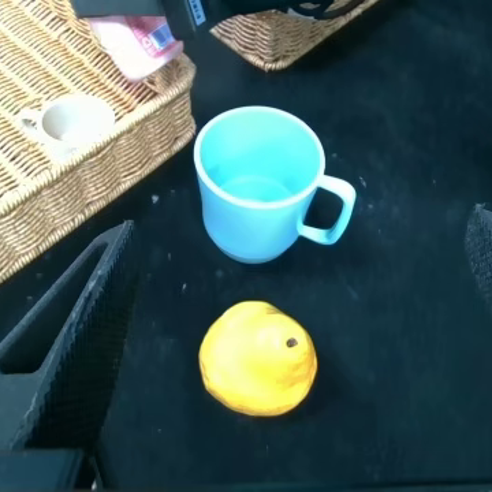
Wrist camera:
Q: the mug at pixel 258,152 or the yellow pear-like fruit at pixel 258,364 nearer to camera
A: the yellow pear-like fruit
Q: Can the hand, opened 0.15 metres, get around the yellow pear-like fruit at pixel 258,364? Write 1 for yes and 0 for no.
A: 1
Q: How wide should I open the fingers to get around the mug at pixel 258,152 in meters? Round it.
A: 0.08 metres
